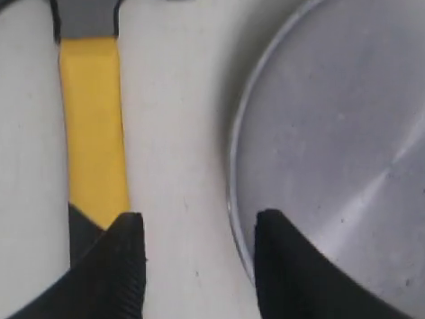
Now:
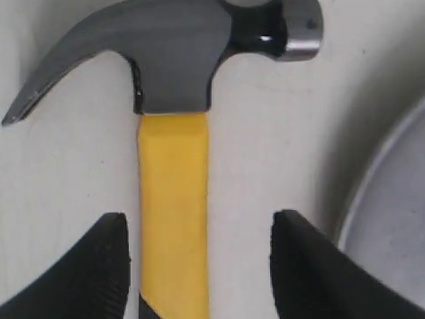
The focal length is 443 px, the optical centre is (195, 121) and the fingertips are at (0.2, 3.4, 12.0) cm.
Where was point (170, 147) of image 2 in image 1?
[87, 65]
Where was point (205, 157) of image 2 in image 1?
[118, 74]
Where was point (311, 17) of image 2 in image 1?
out of view
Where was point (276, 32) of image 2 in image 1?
out of view
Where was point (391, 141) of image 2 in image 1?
[264, 58]
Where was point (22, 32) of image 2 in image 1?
out of view
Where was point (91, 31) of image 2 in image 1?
out of view
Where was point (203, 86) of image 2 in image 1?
[111, 15]
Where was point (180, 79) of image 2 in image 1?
[91, 8]
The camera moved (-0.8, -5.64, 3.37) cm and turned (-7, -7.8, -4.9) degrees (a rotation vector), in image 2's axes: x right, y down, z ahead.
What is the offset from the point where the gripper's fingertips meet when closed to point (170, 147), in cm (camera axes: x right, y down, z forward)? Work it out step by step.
In image 1: (87, 65)
Lens distortion: small
Without the rotation = (87, 65) rotated by (7, 7.8, 4.9) degrees = (155, 4)
Disparity in y = 4 - 147 = -143 px
Pixels from centre = 4 - 121 = -117 px
Depth = (focal length * move down - pixels from centre * move ahead) / disparity = (443 * (-5.64) - (-117) * 3.37) / (-143) = (-2498.52 - (-394.29)) / (-143) = -2104.23 / (-143) = 14.7 cm
Right of the camera = (x - centre x) * depth / focal length = (170 - 195) * 14.7 / 443 = -0.8 cm
Down from the camera = (y - centre y) * depth / focal length = (147 - 121) * 14.7 / 443 = 0.9 cm
From the fingertips = (right, down, depth) - fingertips = (-0.8, 0.9, 14.7) - (0.2, 3.4, 12.0) = (-1.0, -2.5, 2.7) cm
If I closed now, would that point be between the fingertips? no
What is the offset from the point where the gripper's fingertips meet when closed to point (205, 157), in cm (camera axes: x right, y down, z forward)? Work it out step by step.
In image 1: (118, 74)
Lens distortion: small
Without the rotation = (118, 74) rotated by (7, 7.8, 4.9) degrees = (185, 15)
Disparity in y = 15 - 157 = -142 px
Pixels from centre = 15 - 121 = -106 px
Depth = (focal length * move down - pixels from centre * move ahead) / disparity = (443 * (-5.64) - (-106) * 3.37) / (-142) = (-2498.52 - (-357.22)) / (-142) = -2141.3 / (-142) = 15.1 cm
Right of the camera = (x - centre x) * depth / focal length = (205 - 195) * 15.1 / 443 = 0.3 cm
Down from the camera = (y - centre y) * depth / focal length = (157 - 121) * 15.1 / 443 = 1.2 cm
From the fingertips = (right, down, depth) - fingertips = (0.3, 1.2, 15.1) - (0.2, 3.4, 12.0) = (0.1, -2.2, 3.1) cm
If I closed now, would that point be between the fingertips? no
